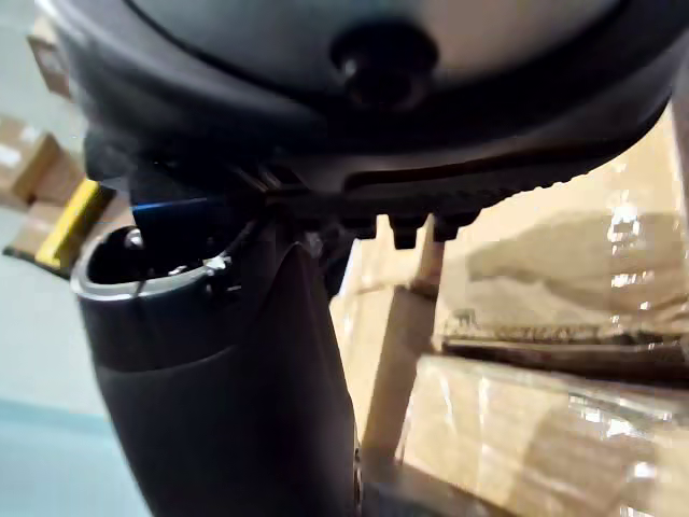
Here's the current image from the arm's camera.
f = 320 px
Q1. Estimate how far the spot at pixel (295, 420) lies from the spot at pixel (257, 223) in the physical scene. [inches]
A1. 1.6 inches

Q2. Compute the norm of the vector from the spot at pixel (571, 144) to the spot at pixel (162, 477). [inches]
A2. 3.9 inches

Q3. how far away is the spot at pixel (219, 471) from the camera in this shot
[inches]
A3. 2.4 inches

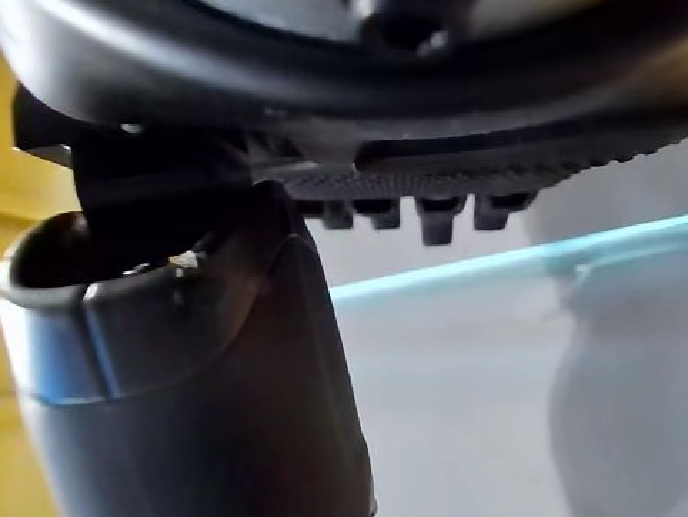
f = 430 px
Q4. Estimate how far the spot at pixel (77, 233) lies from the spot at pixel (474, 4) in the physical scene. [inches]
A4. 2.7 inches

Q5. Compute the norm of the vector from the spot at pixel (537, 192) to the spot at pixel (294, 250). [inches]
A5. 2.1 inches

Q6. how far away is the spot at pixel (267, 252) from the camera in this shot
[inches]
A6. 2.7 inches

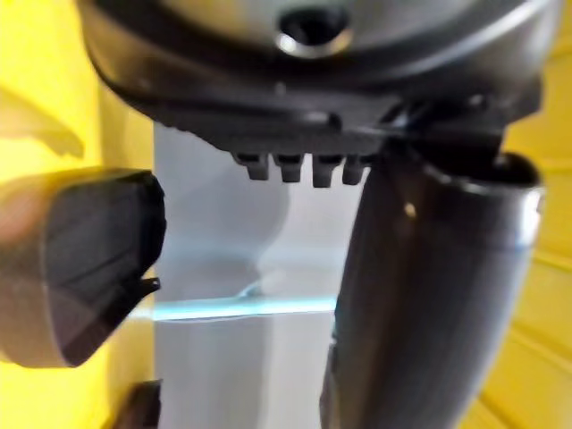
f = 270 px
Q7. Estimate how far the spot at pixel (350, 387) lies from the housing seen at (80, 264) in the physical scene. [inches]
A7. 8.3 inches

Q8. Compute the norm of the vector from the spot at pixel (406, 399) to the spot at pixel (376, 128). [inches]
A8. 2.3 inches

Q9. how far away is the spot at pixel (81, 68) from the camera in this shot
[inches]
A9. 9.8 inches

